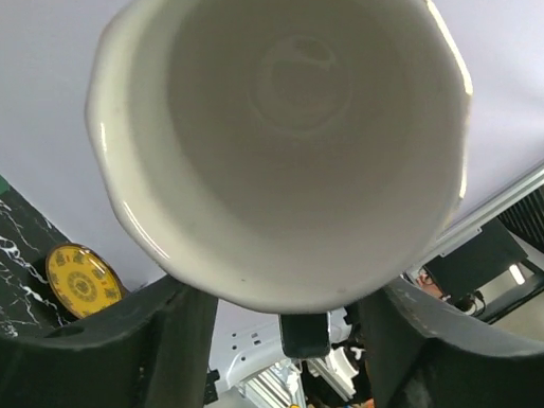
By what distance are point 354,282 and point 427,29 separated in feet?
0.19

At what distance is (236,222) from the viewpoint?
0.11m

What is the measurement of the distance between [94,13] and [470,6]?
2.022 ft

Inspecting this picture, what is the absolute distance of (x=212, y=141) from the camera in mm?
109

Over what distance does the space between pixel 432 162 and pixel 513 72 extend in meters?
0.80

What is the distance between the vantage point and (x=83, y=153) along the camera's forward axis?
2.361 feet

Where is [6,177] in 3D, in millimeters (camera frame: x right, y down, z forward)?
(-421, -42, 673)

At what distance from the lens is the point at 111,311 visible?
0.09 meters

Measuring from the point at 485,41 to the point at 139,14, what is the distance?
2.589 feet

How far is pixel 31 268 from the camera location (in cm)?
59.2

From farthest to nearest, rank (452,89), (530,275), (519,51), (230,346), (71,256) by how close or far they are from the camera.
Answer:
(530,275) → (519,51) → (71,256) → (230,346) → (452,89)

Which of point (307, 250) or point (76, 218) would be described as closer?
point (307, 250)

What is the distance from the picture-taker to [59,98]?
27.04 inches

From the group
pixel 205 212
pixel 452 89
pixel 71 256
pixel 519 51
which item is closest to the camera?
pixel 452 89

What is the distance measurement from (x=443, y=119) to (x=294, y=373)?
119.8 cm

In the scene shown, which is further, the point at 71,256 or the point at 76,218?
the point at 76,218

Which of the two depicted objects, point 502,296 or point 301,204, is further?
point 502,296

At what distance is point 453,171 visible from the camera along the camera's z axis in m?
0.09

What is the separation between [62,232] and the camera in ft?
2.33

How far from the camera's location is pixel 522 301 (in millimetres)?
4299

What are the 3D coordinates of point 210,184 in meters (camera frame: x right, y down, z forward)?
(-0.016, -0.005, 0.108)

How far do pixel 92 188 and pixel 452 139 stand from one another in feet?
2.45

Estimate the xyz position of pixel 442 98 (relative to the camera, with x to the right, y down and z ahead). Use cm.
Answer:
(3.5, -2.2, 8.2)
